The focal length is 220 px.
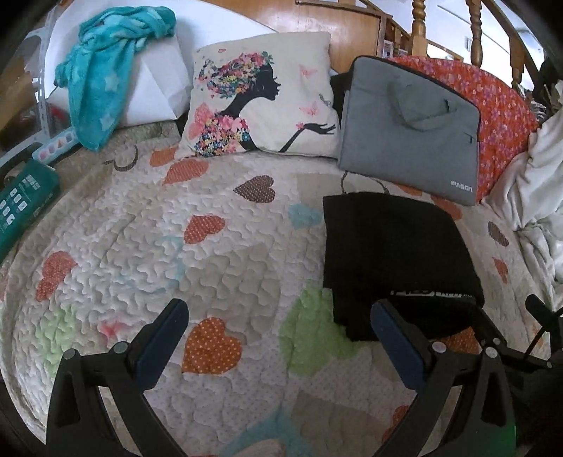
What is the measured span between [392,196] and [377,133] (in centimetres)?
20.6

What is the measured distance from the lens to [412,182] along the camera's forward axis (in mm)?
397

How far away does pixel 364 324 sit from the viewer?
17.8 cm

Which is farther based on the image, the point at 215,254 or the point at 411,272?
the point at 215,254

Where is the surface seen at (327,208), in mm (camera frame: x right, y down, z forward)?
(59, -35, 265)

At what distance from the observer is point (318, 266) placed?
0.824 feet

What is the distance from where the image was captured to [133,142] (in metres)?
0.450

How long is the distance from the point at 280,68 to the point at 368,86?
0.191 metres

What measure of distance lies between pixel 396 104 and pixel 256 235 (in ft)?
1.330

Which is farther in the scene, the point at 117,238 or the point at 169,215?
the point at 169,215

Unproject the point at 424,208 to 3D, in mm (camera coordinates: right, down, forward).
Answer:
(198, -38, 248)

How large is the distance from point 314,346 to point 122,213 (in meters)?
0.343

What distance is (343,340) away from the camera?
18.0 centimetres

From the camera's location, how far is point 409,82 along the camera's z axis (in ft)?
1.046

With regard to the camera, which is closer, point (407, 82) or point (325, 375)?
point (325, 375)

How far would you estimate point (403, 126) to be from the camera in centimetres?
36.8

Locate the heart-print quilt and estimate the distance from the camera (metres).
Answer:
(140,246), 0.252 metres

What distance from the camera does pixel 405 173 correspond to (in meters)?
0.396
